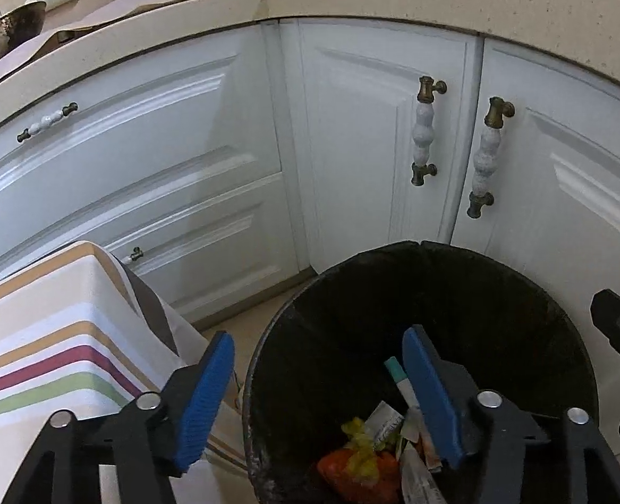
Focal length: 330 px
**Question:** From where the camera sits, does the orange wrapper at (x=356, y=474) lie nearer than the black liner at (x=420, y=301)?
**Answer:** Yes

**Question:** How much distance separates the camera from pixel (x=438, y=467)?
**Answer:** ~267 mm

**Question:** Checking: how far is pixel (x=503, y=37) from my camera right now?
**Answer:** ~164 mm

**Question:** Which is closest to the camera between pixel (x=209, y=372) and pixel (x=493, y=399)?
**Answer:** Pixel (x=493, y=399)

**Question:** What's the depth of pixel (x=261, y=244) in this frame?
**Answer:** ~759 mm

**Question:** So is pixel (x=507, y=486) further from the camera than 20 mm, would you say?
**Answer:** Yes

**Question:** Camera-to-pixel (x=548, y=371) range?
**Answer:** ~215 mm

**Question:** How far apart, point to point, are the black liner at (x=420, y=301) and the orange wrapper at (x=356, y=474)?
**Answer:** ~182 mm

